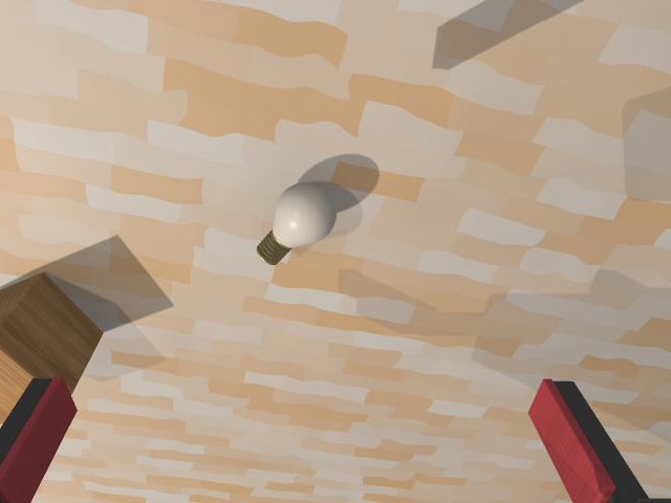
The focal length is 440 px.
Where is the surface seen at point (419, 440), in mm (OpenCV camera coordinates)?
(55, 124, 295)

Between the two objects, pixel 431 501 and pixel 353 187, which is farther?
pixel 431 501

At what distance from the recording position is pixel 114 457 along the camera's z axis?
0.291 meters

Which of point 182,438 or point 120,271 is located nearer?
point 120,271

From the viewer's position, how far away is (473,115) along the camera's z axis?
0.568ft

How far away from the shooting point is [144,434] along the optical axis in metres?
0.277

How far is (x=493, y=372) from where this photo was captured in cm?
25.9

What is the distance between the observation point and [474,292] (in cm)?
22.4

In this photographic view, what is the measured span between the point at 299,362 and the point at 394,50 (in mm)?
165

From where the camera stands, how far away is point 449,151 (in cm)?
18.1

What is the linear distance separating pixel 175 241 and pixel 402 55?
122 millimetres

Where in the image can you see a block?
(9, 347)

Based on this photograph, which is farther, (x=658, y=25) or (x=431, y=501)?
(x=431, y=501)

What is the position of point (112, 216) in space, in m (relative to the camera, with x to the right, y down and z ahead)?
(-0.098, -0.016, 0.186)

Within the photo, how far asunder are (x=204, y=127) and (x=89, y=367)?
0.530 ft

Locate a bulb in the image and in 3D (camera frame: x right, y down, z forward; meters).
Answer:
(298, 220), at (-0.014, -0.012, 0.166)

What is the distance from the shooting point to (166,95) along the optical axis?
0.524ft

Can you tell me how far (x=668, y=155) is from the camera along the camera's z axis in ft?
0.618

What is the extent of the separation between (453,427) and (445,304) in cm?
10.6
